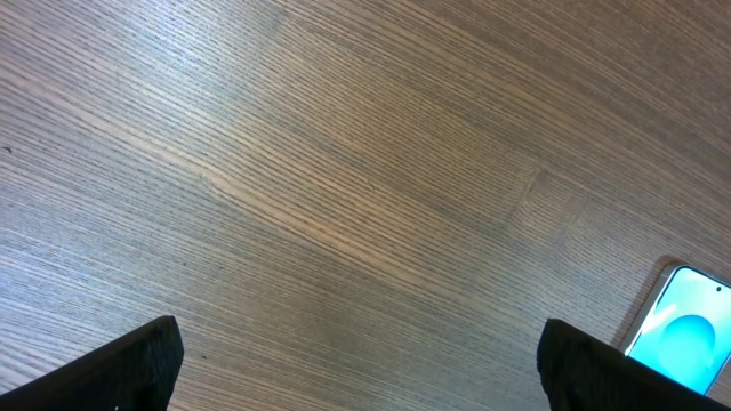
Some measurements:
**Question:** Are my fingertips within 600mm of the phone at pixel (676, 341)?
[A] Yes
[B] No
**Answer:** [A] Yes

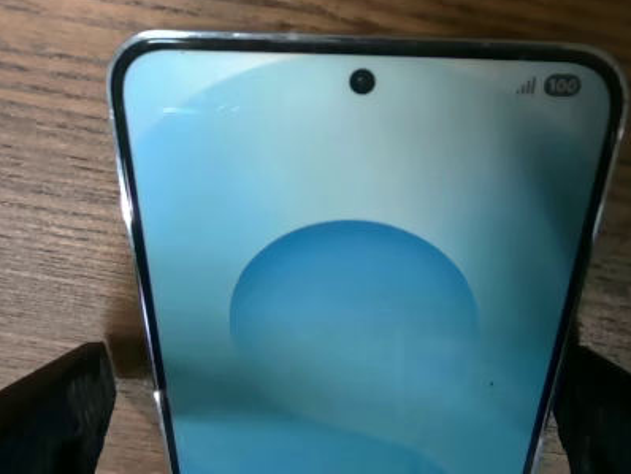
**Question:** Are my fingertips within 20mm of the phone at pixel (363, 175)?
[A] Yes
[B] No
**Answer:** [B] No

